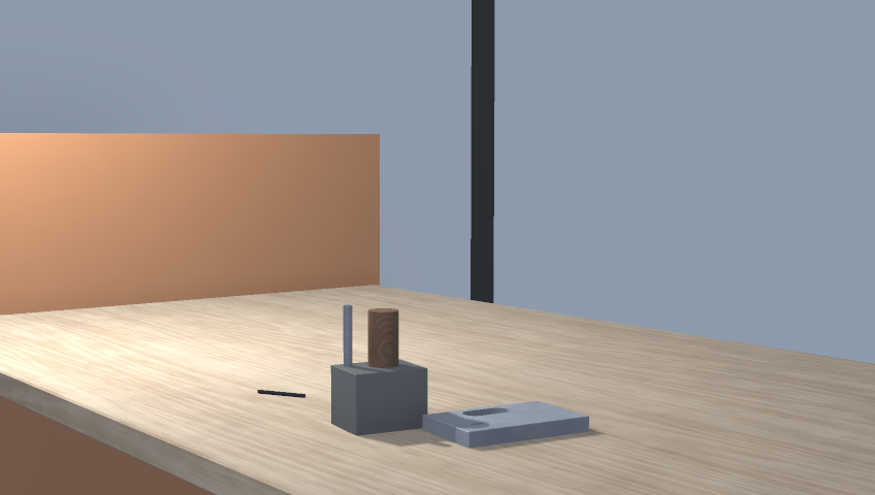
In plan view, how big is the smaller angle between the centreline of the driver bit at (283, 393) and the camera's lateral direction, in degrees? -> 24
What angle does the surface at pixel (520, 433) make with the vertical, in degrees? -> 0
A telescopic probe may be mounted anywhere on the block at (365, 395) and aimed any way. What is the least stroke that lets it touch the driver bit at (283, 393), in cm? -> 12
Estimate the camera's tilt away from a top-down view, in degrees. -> 85
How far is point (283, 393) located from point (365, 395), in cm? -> 20
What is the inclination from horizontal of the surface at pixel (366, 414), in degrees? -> 90
